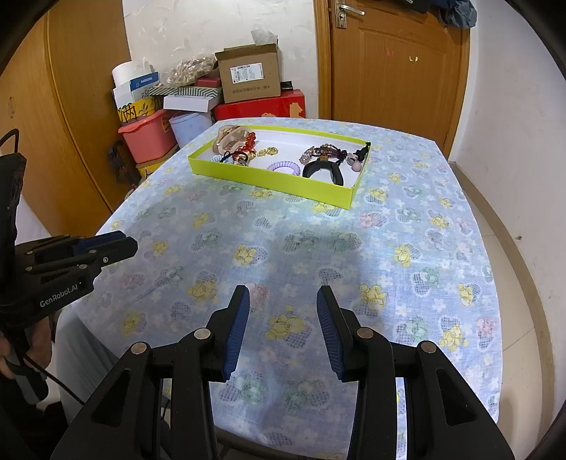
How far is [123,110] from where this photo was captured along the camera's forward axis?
2.088 ft

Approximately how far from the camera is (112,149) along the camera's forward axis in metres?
0.669

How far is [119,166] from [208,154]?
2.288 ft

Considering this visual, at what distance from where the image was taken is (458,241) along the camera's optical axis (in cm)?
21.0

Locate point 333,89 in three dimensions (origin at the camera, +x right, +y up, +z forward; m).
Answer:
(0.249, 0.715, 0.855)

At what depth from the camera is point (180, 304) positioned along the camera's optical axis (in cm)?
19.1

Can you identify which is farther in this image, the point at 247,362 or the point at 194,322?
the point at 194,322

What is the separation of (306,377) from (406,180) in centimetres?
31.0

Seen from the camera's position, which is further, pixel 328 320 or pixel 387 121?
pixel 387 121

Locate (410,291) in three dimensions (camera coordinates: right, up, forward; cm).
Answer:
(12.5, -5.3, 18.0)

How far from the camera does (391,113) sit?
0.916 metres

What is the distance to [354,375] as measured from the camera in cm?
6.4

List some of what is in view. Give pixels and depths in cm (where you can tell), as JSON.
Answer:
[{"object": "lilac spiral hair tie", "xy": [283, 164]}, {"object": "dark beaded bracelet", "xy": [325, 150]}, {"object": "black hair clip", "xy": [324, 170], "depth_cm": 31.9}, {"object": "shallow lime-green tray", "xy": [269, 179], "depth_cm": 28.3}]

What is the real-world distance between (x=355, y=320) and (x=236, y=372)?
4.57 inches

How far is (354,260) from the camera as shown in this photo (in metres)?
0.211

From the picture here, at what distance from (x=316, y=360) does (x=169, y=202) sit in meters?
0.295

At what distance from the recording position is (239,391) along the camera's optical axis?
0.137 meters

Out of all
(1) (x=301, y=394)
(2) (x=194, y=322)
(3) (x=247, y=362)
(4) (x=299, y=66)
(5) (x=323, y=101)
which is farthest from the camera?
(5) (x=323, y=101)
